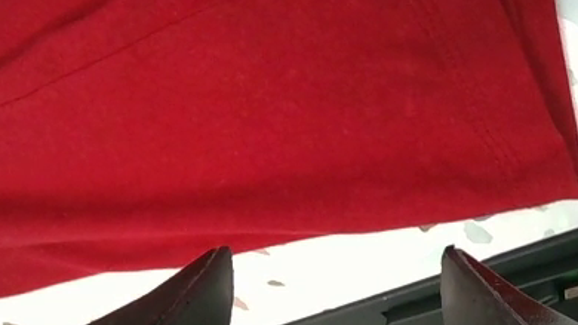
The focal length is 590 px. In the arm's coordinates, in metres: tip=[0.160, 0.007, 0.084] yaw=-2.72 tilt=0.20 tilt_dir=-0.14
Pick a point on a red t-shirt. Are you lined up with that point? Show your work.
Red t-shirt: pixel (156, 42)
Where the gripper would land: (375, 83)
Offset right in the image ≈ -0.078 m
Offset up in the image ≈ 0.010 m
Image right, in the arm's axes = (cos(yaw), sin(yaw)) = (cos(-2.72), sin(-2.72)) = (-0.912, -0.409)
Image up, in the arm's axes = (-sin(yaw), cos(yaw)) = (0.409, -0.912)
Move = offset right × image right + offset up × image up = -0.078 × (-0.912, -0.409) + 0.010 × (0.409, -0.912) = (0.075, 0.023) m
Goal = tip + move = (0.160, 0.007) + (0.075, 0.023) = (0.235, 0.030) m
Distance to move = √(0.075² + 0.023²) = 0.078 m
Lined up (within 0.02 m)? 0.078 ≥ 0.02, so no
